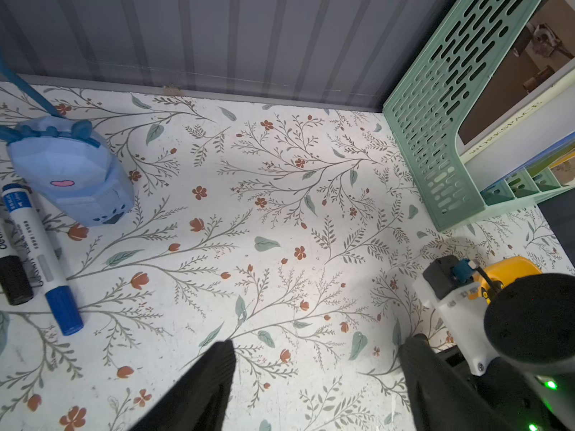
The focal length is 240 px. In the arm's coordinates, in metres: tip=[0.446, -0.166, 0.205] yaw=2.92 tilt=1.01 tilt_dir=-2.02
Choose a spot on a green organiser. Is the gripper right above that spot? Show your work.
Green organiser: pixel (427, 106)
Where the gripper would land: (255, 354)
Error right in the picture ≈ 0.221 m
Error up in the picture ≈ 0.328 m
Picture right, in the arm's axes = (cos(yaw), sin(yaw)) = (cos(2.92), sin(2.92)) = (-0.976, 0.220)
Picture up, in the arm's axes = (-sin(yaw), cos(yaw)) = (-0.220, -0.976)
Move = error right × picture right + error up × picture up = 0.221 × (-0.976, 0.220) + 0.328 × (-0.220, -0.976) = (-0.288, -0.272) m
New position = tip + move = (0.446, -0.166) + (-0.288, -0.272) = (0.158, -0.438) m
Length of the move = √((-0.288)² + (-0.272)²) = 0.396 m
Lined up (within 0.02 m)? 0.396 ≥ 0.02, so no
